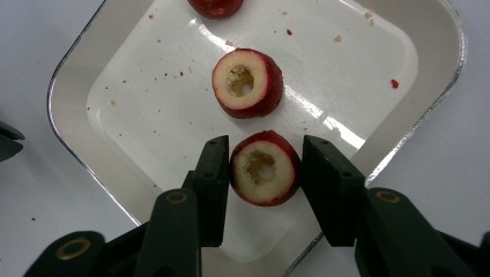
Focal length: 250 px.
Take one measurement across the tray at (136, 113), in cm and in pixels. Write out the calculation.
Physical span ≈ 17.3 cm
Edges: (49, 111), (429, 111)
Span in pixels = 429 - 49 = 380 px
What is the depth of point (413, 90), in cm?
10.4
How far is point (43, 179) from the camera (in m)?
0.151
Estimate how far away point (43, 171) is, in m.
0.152
